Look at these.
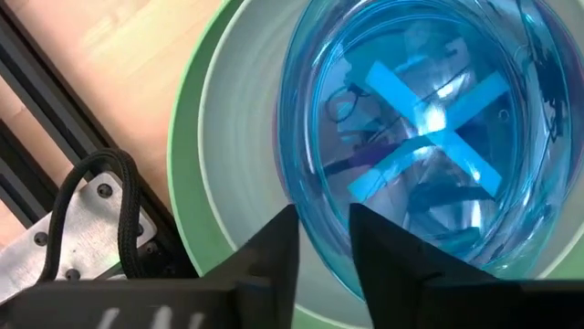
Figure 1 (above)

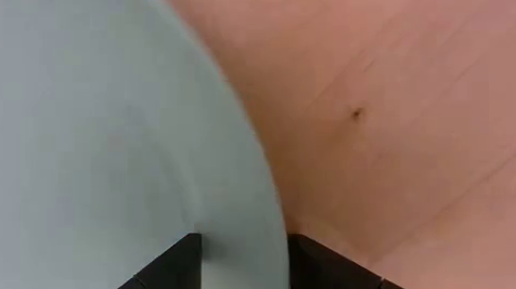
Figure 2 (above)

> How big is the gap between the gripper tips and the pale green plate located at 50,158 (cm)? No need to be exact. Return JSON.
{"answer_cm": 7}
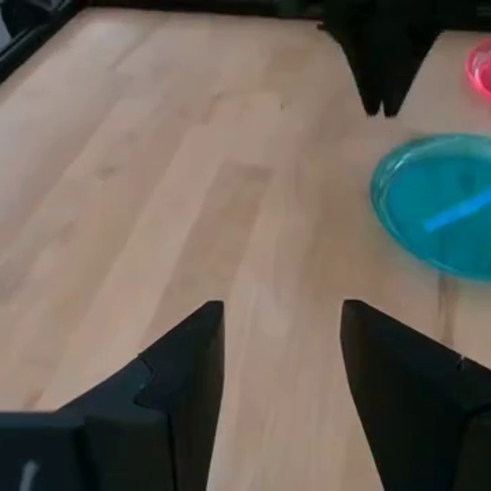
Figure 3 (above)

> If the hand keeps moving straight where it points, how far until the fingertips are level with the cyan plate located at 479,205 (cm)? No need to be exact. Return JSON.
{"answer_cm": 25}
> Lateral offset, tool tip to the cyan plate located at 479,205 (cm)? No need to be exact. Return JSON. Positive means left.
{"left_cm": -18}
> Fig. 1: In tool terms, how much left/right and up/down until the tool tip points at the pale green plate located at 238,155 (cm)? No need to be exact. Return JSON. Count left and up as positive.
{"left_cm": 4, "up_cm": 0}
